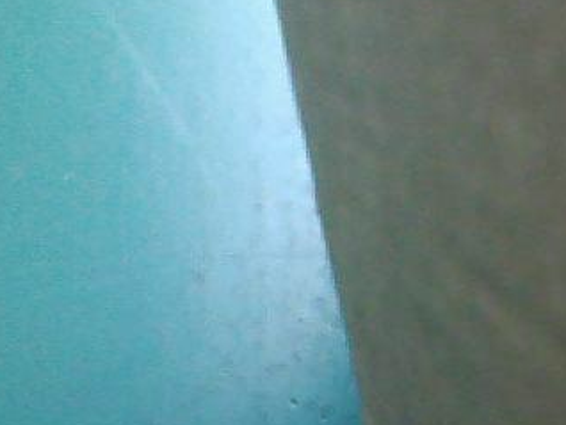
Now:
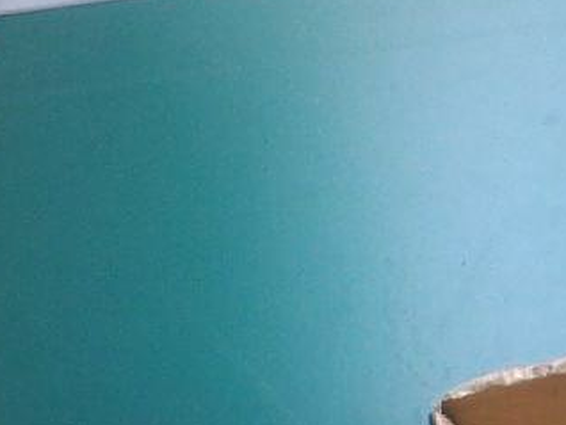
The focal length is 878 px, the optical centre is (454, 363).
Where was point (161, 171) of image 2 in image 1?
out of view
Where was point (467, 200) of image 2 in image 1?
out of view
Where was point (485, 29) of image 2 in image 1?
out of view
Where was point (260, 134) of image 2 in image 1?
out of view
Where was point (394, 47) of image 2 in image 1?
out of view
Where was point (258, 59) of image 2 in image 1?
out of view
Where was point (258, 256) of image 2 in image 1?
out of view
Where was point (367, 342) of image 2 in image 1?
out of view
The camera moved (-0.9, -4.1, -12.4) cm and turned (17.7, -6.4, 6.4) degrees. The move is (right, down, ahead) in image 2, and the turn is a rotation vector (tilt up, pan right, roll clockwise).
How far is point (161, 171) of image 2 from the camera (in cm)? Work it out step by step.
Match in image 1: out of view, so can't triangulate
Depth by eye: about 45.4 cm
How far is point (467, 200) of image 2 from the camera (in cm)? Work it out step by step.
Match in image 1: out of view, so can't triangulate
Depth by eye: about 44.2 cm
